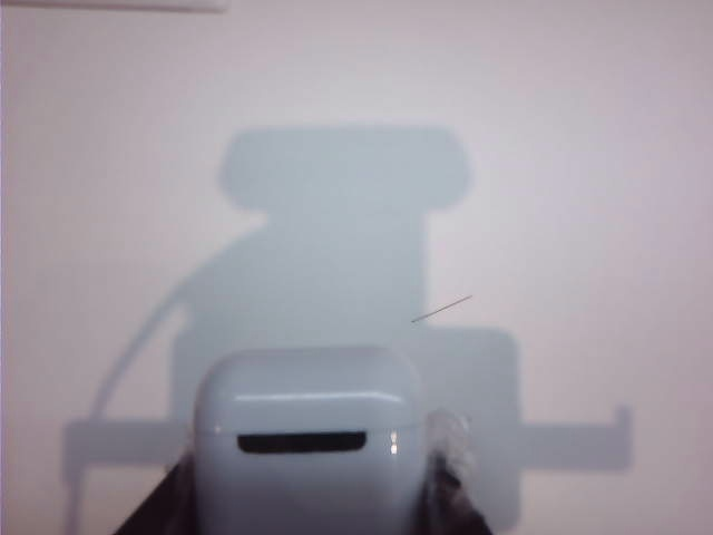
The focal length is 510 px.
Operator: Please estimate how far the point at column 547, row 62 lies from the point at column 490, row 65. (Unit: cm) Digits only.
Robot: 2.0
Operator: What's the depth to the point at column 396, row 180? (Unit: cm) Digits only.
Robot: 17.5
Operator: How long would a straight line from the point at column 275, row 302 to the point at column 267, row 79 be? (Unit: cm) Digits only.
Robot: 7.8
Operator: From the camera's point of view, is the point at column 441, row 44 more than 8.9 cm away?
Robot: Yes
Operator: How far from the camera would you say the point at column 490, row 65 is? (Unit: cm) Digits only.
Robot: 17.8
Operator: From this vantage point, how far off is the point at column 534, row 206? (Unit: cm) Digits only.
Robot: 17.3
